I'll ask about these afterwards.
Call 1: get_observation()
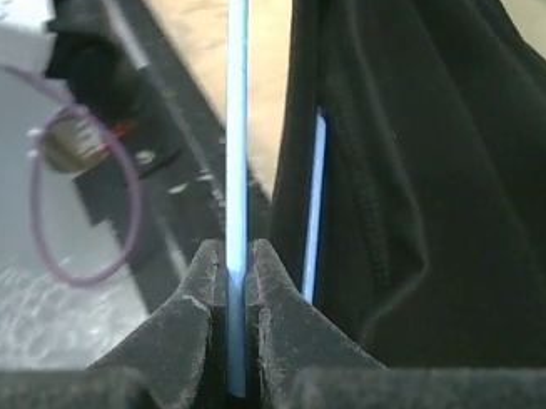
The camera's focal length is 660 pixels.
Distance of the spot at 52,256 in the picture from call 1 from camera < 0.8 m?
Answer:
Yes.
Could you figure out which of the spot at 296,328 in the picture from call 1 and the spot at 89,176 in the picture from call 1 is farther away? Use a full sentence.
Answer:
Of the spot at 296,328 in the picture from call 1 and the spot at 89,176 in the picture from call 1, the more remote from the camera is the spot at 89,176 in the picture from call 1.
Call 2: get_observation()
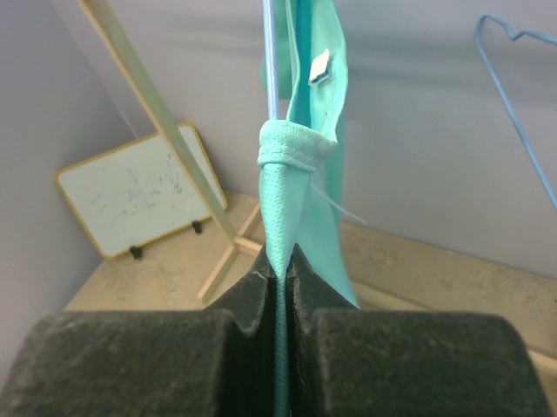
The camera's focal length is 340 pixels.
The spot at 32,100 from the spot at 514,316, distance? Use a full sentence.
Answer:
distance from the spot at 32,100 to the spot at 514,316 is roughly 0.920 m
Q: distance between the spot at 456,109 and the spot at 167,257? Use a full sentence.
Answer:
A string stretched from the spot at 456,109 to the spot at 167,257 would measure 0.621 m.
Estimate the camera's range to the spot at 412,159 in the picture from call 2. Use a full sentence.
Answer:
From the lens, the spot at 412,159 in the picture from call 2 is about 0.529 m away.
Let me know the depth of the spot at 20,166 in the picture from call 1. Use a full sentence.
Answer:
The picture puts the spot at 20,166 in the picture from call 1 at a depth of 0.705 m.
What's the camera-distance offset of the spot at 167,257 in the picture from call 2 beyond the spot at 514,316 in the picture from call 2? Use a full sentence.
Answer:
The difference in camera distance, the spot at 167,257 in the picture from call 2 minus the spot at 514,316 in the picture from call 2, is 0.188 m.
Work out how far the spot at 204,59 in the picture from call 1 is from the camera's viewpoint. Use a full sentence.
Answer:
The distance between the lens and the spot at 204,59 in the picture from call 1 is 0.693 m.
